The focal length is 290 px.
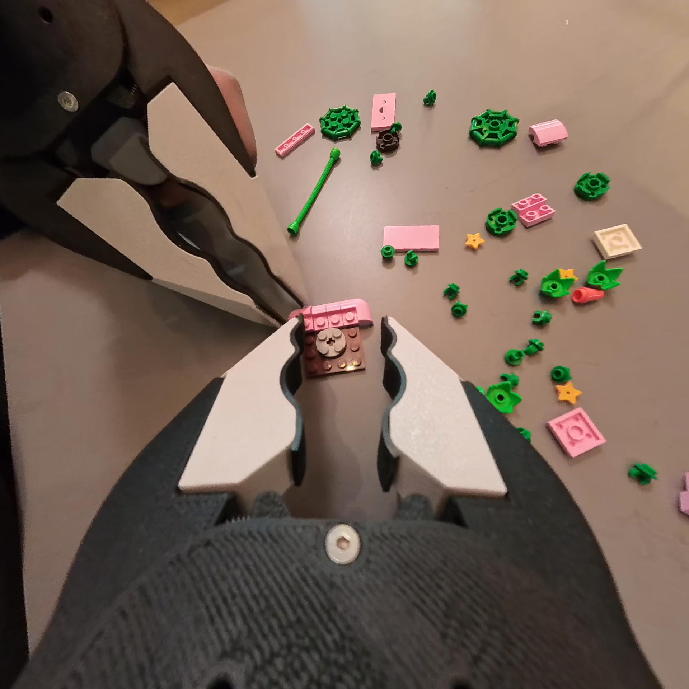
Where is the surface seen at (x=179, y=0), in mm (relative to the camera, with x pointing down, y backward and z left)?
(-344, -289, 165)

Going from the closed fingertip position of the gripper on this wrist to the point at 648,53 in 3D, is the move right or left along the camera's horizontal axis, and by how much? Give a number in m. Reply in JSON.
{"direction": "right", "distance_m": 0.199}

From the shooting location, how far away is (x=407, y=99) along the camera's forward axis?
20.8 centimetres

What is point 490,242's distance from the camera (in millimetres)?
166

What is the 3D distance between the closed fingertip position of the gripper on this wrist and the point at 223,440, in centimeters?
9.4

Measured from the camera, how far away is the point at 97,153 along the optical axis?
123 mm

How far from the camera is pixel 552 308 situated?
15.0 centimetres

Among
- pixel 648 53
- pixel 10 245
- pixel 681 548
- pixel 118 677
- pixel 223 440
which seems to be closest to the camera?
pixel 118 677

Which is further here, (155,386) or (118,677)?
(155,386)

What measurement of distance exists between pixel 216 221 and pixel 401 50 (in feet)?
0.644

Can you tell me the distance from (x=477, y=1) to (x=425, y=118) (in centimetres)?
12.6

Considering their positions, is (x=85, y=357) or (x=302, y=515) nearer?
(x=302, y=515)

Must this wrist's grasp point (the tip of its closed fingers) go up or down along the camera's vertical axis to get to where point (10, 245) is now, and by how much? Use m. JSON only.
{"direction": "up", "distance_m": 0.061}

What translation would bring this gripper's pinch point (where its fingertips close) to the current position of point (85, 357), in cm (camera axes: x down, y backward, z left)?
(2.3, -2.8, 16.2)

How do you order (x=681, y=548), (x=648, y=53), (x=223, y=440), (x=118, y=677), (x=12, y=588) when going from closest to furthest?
1. (x=118, y=677)
2. (x=223, y=440)
3. (x=681, y=548)
4. (x=12, y=588)
5. (x=648, y=53)

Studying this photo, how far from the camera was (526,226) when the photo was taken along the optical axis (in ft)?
0.542

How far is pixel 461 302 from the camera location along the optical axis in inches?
6.20

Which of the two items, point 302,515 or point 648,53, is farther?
point 648,53

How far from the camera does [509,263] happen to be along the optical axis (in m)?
0.160

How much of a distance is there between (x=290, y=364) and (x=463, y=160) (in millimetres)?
178

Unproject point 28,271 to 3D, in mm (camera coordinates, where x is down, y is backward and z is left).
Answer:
(-53, -209, 228)

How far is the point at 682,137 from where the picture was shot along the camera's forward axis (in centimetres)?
16.8

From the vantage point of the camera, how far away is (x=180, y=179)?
0.121m

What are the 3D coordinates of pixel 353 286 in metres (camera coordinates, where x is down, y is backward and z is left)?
(-0.034, -0.170, -0.005)

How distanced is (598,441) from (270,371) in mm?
141

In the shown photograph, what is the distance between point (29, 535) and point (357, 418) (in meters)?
0.184

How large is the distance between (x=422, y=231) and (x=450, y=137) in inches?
3.06
